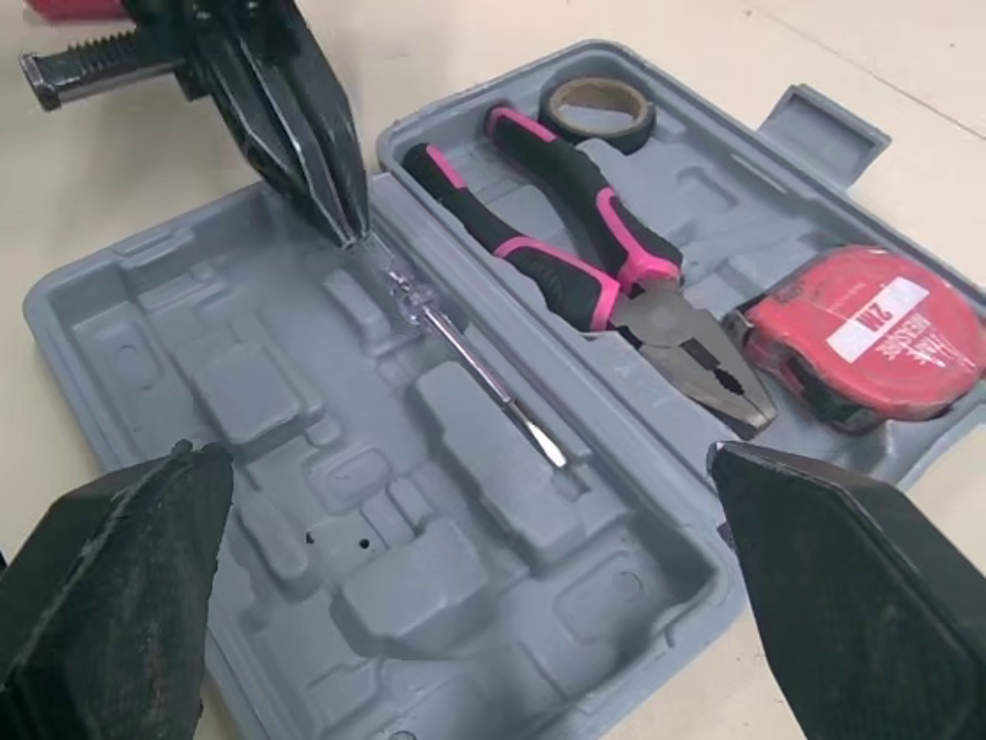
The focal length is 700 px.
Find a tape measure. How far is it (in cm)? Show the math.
Location: (873, 340)
Edge pixels: (814, 261), (917, 420)
Apparent size = √((917 - 814)² + (420 - 261)²) = 189 px
True size ≈ 5.7 cm
Depth = focal length · true size / apparent size = 700 · 5.7 / 189 = 21.1 cm
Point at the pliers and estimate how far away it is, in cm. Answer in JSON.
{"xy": [629, 296], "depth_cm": 22.1}
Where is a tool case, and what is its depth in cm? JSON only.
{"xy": [445, 609], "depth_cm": 16.1}
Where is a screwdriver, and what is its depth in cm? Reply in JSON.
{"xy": [416, 300], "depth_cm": 21.4}
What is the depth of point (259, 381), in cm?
19.5
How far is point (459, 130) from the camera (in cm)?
26.2
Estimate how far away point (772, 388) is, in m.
0.21
